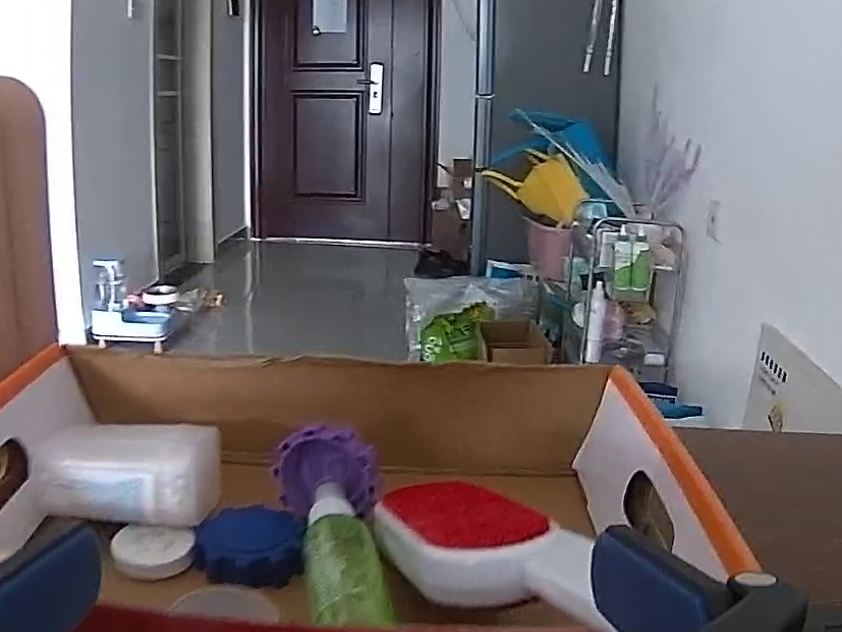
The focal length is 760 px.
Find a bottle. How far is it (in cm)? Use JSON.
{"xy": [343, 561], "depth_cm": 29.9}
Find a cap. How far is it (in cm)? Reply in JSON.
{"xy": [246, 547], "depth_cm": 32.7}
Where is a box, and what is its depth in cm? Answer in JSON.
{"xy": [563, 441], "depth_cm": 42.1}
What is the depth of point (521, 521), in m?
0.274
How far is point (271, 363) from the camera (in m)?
0.419
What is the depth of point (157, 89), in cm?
333.5
